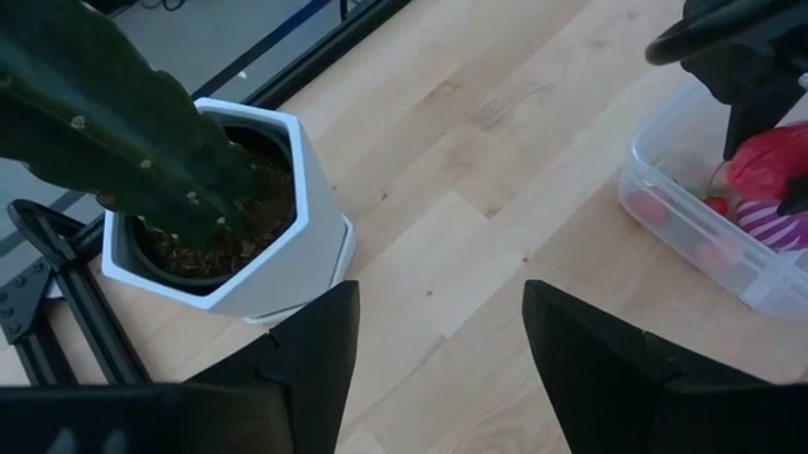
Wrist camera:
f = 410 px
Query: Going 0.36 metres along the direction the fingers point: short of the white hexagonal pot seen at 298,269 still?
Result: Nope.
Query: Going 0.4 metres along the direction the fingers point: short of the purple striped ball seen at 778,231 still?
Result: Nope.
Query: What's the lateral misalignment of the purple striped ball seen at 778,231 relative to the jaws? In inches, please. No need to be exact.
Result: Right 10 inches.
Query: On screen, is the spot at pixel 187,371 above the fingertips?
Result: Nope.
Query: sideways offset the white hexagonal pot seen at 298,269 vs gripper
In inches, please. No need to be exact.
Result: Left 3 inches.
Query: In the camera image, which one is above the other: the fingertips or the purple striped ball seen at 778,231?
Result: The purple striped ball seen at 778,231.
